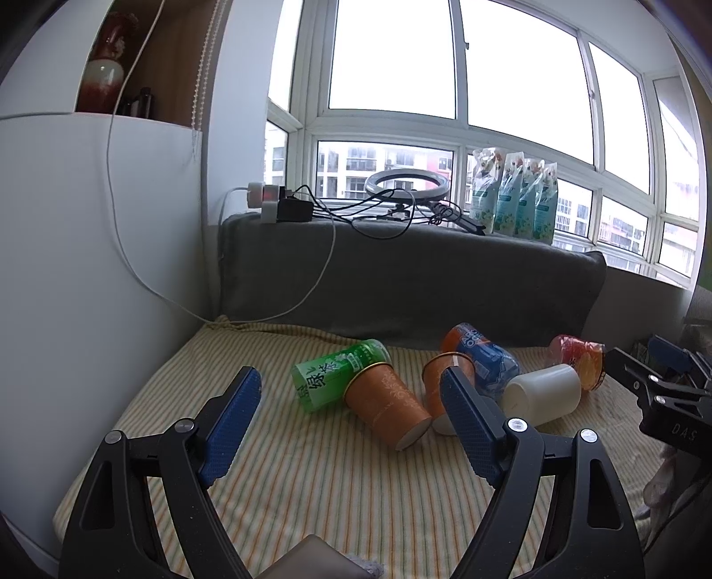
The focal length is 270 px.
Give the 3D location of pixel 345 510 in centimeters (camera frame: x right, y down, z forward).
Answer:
(-0.6, 18.8, 18.8)

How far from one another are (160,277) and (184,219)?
0.122 meters

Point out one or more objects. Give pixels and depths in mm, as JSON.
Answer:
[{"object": "green tea bottle", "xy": [338, 372], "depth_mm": 304}]

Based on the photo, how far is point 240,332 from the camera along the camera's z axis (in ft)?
1.576

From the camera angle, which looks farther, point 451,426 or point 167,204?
point 167,204

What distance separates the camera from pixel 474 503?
0.608 ft

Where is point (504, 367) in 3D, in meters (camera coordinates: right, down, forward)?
(0.198, 0.091, 0.307)

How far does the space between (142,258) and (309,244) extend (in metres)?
0.287

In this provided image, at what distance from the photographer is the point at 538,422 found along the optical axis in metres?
0.244

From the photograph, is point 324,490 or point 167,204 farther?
point 167,204

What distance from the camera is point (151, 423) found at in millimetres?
242

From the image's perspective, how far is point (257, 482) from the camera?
0.206 meters

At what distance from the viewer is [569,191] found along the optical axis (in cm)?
102.1

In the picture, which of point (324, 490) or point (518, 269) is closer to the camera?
point (324, 490)

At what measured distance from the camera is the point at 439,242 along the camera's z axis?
449mm

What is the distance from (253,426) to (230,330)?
24.9 cm

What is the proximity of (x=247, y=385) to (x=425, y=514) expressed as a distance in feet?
0.689

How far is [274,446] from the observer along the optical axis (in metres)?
0.252
